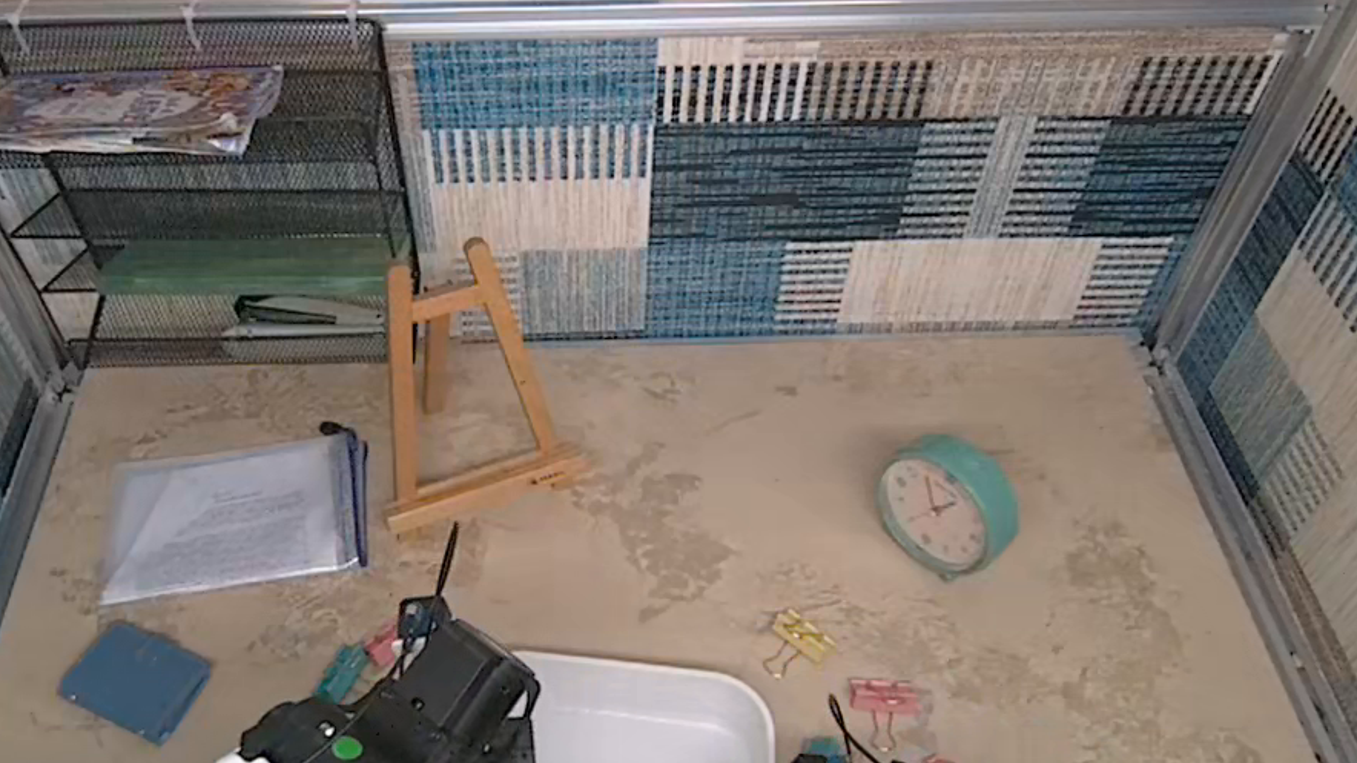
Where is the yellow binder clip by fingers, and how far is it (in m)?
(811, 644), 0.983 m
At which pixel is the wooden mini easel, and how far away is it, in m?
(412, 501), 1.046 m
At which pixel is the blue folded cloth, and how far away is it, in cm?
(137, 682), 97.2 cm
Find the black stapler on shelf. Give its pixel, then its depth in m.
(250, 309), 1.126 m
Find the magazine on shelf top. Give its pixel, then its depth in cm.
(114, 111), 87.9 cm
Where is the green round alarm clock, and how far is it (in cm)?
(947, 507), 99.2 cm
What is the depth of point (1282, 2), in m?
0.954
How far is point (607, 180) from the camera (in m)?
1.118
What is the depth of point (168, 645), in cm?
99.6
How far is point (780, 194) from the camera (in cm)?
112.6
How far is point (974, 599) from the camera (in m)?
1.023
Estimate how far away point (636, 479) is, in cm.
111.7
